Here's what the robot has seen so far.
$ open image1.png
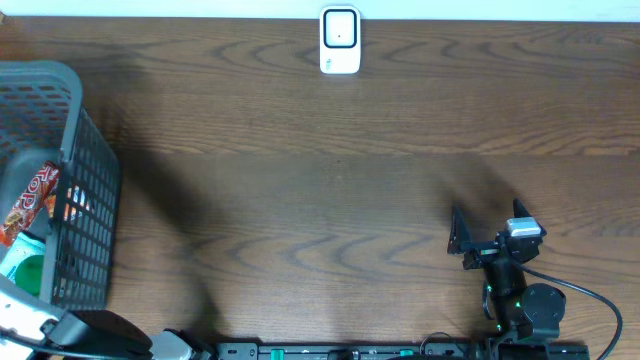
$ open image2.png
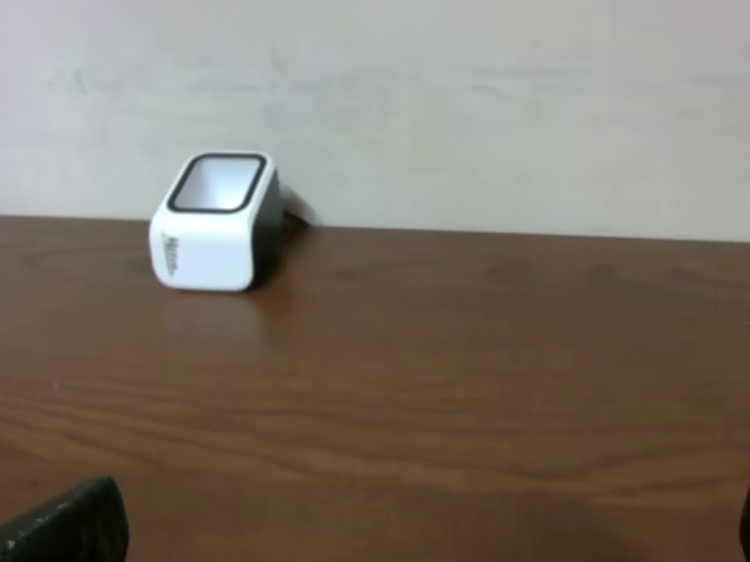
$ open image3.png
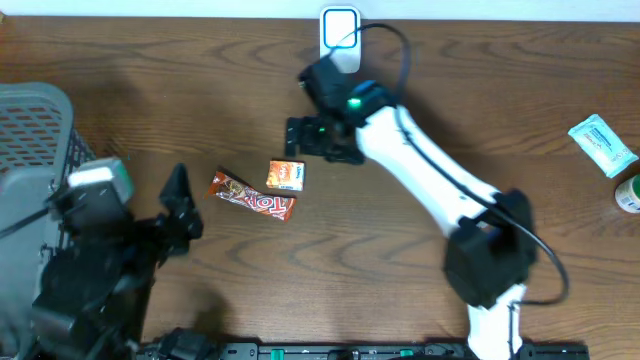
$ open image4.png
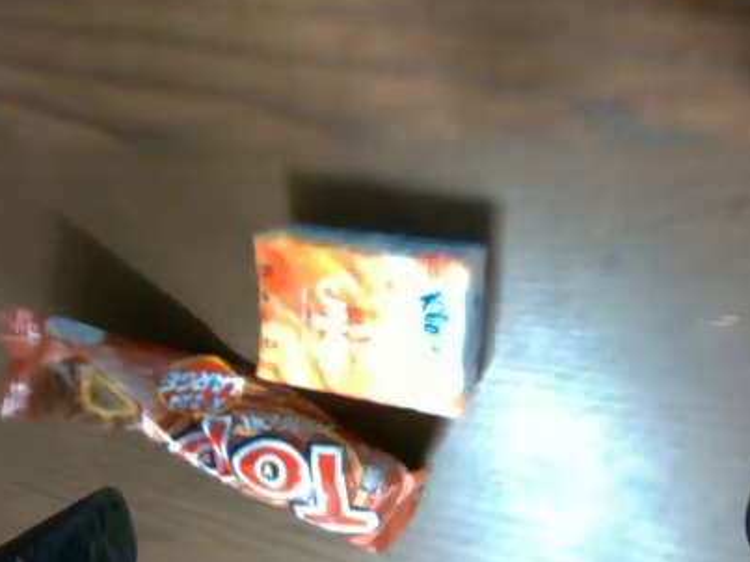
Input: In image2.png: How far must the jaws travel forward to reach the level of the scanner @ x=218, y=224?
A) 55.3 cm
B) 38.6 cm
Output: B) 38.6 cm
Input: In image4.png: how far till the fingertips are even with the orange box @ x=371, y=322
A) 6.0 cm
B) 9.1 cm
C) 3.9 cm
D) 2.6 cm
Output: B) 9.1 cm
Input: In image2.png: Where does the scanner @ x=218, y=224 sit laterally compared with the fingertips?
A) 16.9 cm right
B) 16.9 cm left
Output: B) 16.9 cm left
